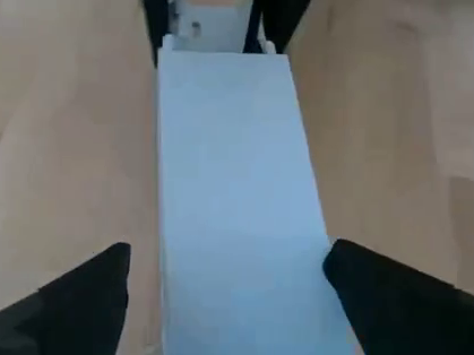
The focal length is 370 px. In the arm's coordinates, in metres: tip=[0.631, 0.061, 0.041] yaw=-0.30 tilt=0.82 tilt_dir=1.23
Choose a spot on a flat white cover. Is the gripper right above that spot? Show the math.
Flat white cover: pixel (234, 215)
Going straight down, the gripper lands at: (233, 267)
Error right in the picture ≈ 0.000 m
Error up in the picture ≈ 0.015 m
Picture right, in the arm's axes = (cos(yaw), sin(yaw)) = (cos(-0.30), sin(-0.30)) = (0.955, -0.296)
Picture up, in the arm's axes = (-sin(yaw), cos(yaw)) = (0.296, 0.955)
Move = error right × picture right + error up × picture up = 0.000 × (0.955, -0.296) + 0.015 × (0.296, 0.955) = (0.004, 0.014) m
New position = tip + move = (0.631, 0.061) + (0.004, 0.014) = (0.635, 0.075) m
Length of the move = √(0.004² + 0.014²) = 0.015 m
Lined up (within 0.02 m)? 0.015 < 0.02, so yes
